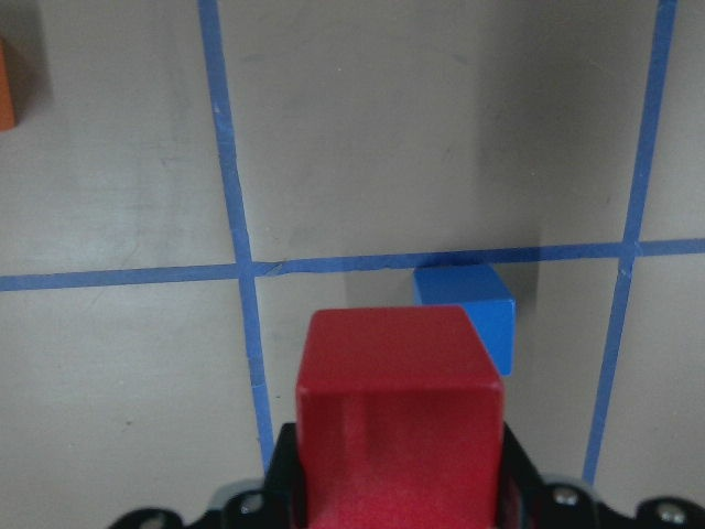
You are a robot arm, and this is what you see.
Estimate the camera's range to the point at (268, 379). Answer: about 34.3 centimetres
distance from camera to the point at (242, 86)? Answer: about 27.3 centimetres
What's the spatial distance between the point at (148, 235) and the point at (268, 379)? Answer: about 12.1 centimetres
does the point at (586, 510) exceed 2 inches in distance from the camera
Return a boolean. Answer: true
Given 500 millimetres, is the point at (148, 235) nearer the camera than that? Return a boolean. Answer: true
